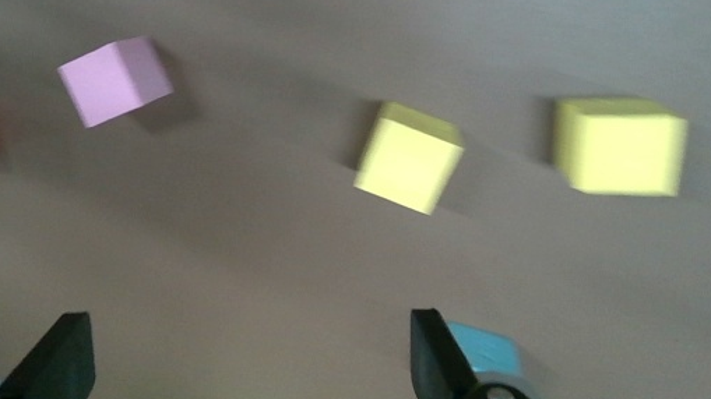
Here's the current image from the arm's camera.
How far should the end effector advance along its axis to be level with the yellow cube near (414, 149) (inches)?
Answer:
10.1 inches
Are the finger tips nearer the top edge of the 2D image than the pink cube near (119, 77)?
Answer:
No
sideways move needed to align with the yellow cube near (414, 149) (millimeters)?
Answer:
Right: 111 millimeters
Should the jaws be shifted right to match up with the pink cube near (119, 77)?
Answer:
No
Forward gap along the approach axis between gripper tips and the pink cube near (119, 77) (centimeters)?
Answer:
30.7 centimeters
